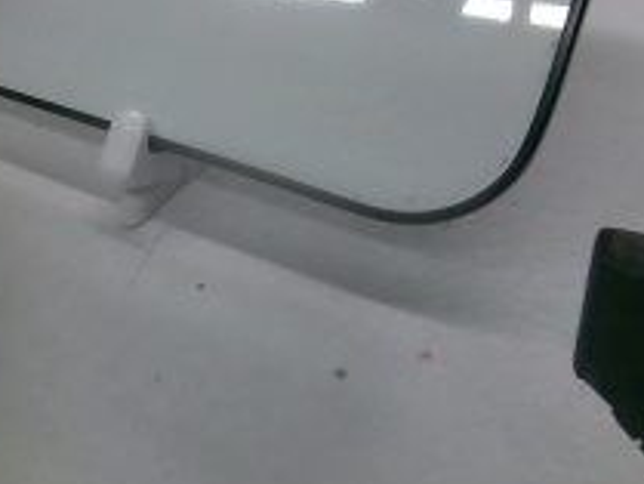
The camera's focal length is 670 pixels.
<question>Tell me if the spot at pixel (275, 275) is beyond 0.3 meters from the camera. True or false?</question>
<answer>False.</answer>
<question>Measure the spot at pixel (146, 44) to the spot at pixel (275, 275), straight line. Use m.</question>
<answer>0.077</answer>
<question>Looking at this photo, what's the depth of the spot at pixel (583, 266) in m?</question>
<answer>0.198</answer>
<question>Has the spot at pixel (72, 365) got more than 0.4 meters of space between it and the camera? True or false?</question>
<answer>False.</answer>
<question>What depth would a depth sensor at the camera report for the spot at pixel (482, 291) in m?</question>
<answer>0.190</answer>
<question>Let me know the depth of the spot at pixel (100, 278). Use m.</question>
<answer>0.188</answer>
